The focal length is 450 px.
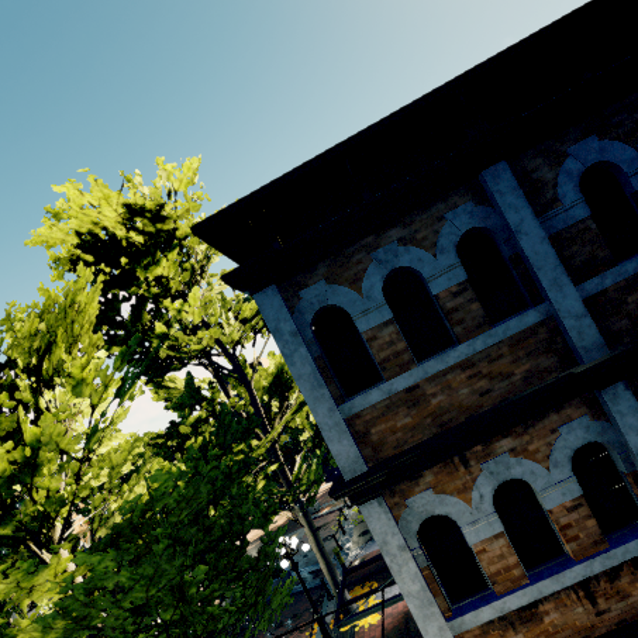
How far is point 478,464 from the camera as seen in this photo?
16.8ft

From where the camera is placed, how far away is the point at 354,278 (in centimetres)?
551

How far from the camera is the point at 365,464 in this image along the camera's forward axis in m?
5.15

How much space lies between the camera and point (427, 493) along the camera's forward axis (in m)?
5.13

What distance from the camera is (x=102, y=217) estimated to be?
12630mm

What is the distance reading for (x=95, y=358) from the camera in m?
7.13

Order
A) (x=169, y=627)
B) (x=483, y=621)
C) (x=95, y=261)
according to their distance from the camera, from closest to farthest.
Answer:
1. (x=169, y=627)
2. (x=483, y=621)
3. (x=95, y=261)

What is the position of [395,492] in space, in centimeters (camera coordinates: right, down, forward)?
(91, 209, 521)

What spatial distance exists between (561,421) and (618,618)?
2308mm

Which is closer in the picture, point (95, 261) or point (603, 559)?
point (603, 559)

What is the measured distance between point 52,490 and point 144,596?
54.0 inches

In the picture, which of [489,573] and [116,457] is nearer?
[489,573]

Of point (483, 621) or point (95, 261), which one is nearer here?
point (483, 621)

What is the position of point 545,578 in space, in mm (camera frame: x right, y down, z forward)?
(2587, 2966, 4837)

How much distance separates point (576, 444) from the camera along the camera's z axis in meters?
4.96

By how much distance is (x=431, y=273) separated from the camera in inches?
210

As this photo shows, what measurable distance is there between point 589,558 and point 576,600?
1.72ft

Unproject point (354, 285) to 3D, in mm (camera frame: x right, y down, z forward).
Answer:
(430, -385, 5506)

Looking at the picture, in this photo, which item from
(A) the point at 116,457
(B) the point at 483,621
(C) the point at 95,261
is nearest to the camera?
(B) the point at 483,621

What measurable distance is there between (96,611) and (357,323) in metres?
3.96

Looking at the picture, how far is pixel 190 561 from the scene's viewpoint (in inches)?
200

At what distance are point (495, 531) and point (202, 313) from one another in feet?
31.6

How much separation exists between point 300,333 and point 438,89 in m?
3.12
